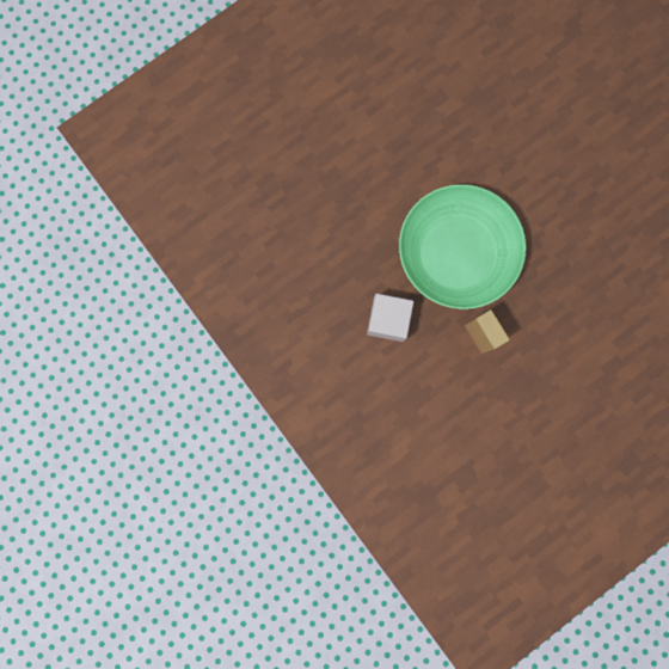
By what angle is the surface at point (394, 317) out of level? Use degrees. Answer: 0
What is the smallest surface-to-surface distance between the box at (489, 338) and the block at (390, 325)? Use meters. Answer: 0.078
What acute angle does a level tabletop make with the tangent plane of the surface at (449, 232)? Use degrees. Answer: 0
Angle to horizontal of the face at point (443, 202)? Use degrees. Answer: 49
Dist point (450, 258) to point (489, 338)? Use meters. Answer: 0.139
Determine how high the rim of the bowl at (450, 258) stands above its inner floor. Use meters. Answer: 0.039
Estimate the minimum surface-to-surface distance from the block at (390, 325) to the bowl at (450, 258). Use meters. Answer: 0.015
